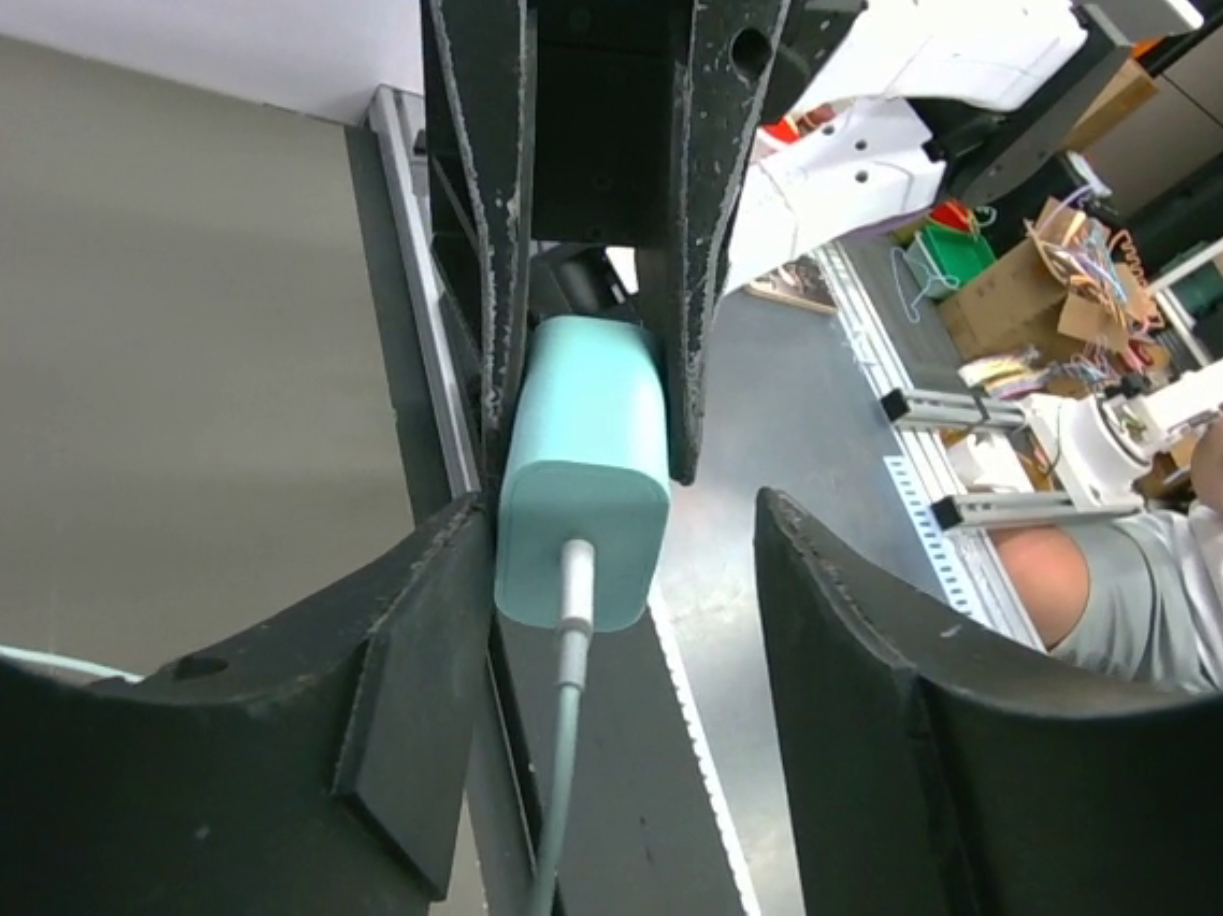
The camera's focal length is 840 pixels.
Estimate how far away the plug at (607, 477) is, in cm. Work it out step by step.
Actual span ≈ 2.6 cm
Opposite edges: (505, 464), (669, 485)
Apparent span = √((669 − 505)² + (485 − 464)²) = 165 px
Depth = focal length × actual span / apparent span = 840 × 2.6 / 165 = 13.2 cm
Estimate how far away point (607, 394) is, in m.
0.141
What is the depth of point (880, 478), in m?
0.819
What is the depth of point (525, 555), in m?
0.136
